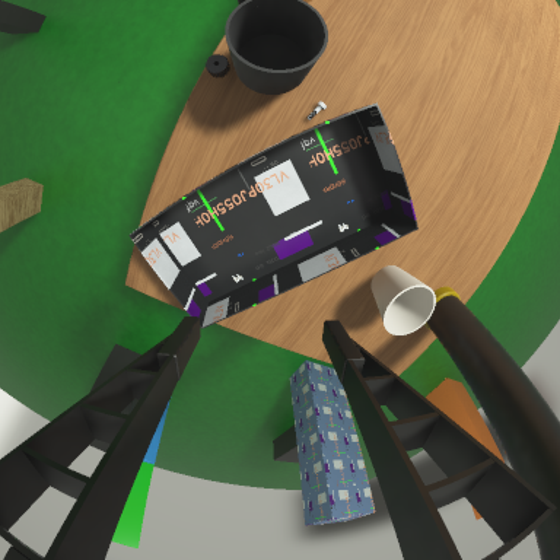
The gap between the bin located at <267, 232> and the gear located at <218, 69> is 4.2 inches.
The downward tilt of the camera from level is 60°.
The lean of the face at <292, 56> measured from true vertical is 90°.
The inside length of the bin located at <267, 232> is 12.0 inches.
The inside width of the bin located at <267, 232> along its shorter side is 6.0 inches.
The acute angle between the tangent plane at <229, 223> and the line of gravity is 90°.
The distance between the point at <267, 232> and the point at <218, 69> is 8.5 inches.
